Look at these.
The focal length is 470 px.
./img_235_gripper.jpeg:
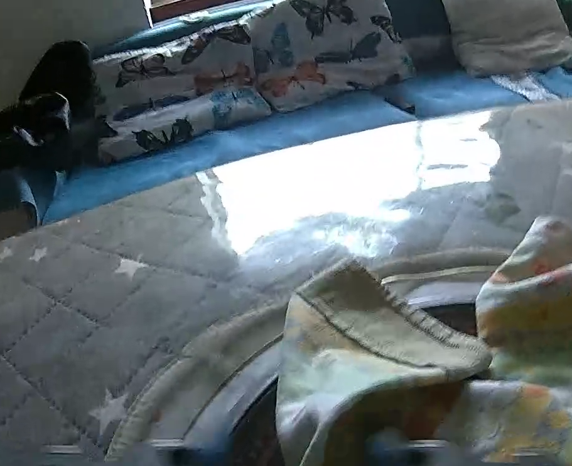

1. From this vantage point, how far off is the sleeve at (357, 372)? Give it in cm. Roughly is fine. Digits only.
15
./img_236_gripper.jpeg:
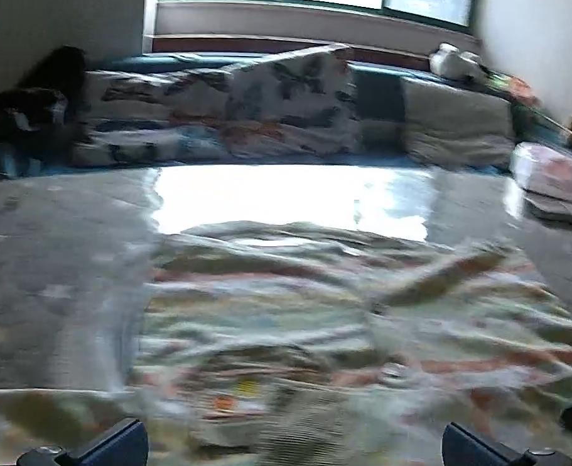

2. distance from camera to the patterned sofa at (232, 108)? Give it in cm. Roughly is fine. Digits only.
188
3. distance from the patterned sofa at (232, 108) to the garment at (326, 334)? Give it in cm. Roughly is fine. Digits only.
170
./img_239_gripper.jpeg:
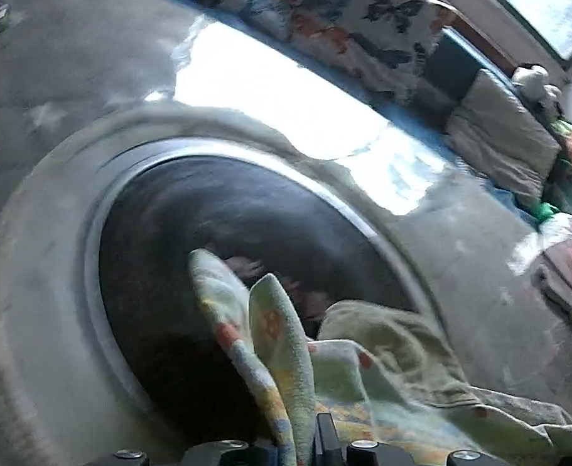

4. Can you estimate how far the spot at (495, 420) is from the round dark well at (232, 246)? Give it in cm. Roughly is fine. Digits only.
19
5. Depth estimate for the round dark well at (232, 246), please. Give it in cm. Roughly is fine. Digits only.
27
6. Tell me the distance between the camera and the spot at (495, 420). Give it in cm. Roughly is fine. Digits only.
25
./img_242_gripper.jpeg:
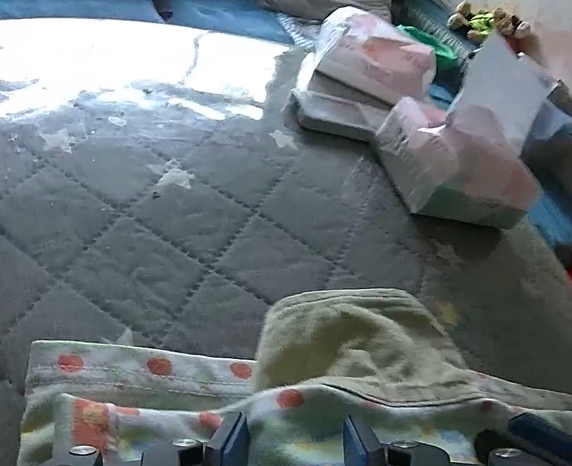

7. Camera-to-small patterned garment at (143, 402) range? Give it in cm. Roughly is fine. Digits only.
16
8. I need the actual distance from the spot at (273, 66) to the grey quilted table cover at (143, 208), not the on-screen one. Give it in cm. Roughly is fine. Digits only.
25
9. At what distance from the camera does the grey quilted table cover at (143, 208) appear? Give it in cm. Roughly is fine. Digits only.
24
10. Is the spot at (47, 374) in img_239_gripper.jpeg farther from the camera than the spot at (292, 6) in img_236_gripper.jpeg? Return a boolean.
False
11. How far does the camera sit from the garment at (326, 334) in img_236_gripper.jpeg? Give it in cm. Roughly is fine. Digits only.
30
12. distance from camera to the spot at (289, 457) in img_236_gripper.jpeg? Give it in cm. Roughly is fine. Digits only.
19
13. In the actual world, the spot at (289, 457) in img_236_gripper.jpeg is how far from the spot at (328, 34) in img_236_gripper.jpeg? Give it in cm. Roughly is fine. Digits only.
281
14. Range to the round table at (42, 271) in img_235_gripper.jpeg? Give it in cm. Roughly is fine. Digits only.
33
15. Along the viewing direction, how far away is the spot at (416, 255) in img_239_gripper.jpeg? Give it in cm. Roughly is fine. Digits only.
39
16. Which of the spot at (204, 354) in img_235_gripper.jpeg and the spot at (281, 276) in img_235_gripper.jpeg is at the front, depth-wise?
spot at (204, 354) in img_235_gripper.jpeg
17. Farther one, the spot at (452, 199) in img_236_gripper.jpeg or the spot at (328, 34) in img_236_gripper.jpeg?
spot at (328, 34) in img_236_gripper.jpeg
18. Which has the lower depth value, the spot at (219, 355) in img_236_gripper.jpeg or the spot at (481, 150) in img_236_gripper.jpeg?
spot at (219, 355) in img_236_gripper.jpeg
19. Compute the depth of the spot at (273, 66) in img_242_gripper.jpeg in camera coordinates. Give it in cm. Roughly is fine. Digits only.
43
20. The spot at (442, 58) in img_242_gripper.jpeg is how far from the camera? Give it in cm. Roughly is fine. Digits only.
168
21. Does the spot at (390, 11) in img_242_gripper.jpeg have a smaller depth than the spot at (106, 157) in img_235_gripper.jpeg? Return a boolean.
False
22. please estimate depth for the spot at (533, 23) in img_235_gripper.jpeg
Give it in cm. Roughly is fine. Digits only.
168
